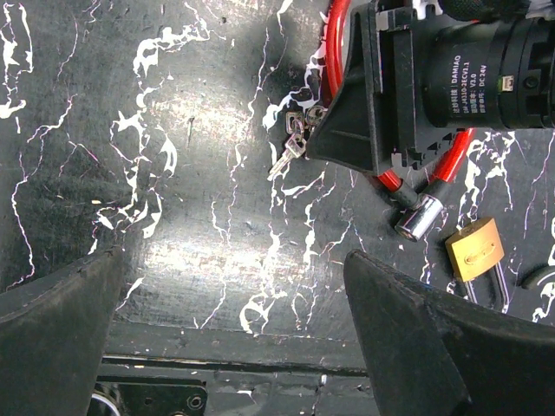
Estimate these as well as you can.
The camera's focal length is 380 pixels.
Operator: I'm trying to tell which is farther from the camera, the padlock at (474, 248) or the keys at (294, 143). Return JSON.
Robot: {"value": "padlock"}
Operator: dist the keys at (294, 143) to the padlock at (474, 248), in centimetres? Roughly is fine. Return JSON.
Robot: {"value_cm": 21}
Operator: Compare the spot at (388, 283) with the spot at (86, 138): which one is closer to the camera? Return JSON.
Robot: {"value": "spot at (388, 283)"}
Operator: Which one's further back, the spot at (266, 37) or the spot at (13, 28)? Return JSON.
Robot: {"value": "spot at (266, 37)"}
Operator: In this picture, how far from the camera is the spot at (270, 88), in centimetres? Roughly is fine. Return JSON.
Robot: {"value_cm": 31}
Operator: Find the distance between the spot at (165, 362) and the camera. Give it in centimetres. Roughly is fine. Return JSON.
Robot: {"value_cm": 30}
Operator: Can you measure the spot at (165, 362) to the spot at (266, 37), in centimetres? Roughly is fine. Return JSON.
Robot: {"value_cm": 28}
